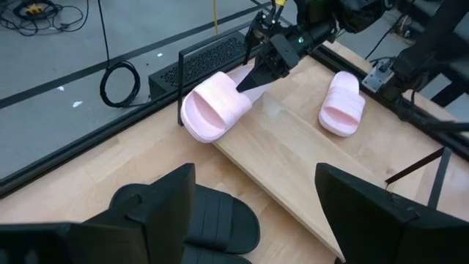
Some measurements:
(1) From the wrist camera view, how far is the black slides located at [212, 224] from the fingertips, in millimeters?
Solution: roughly 273mm
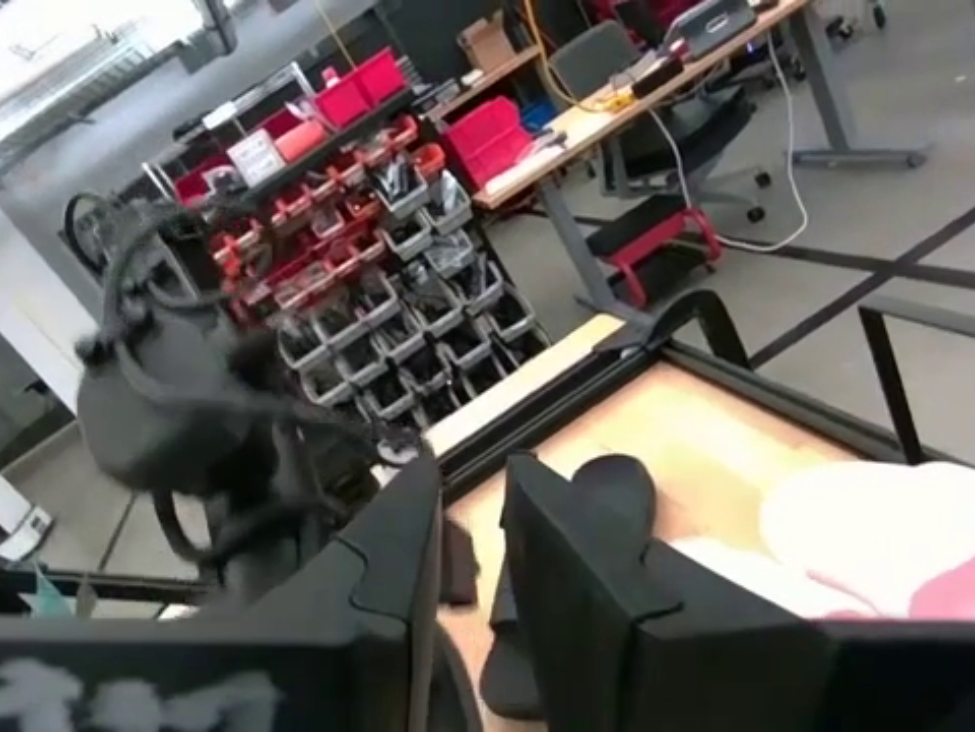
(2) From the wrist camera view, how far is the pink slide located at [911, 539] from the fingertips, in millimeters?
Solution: roughly 292mm
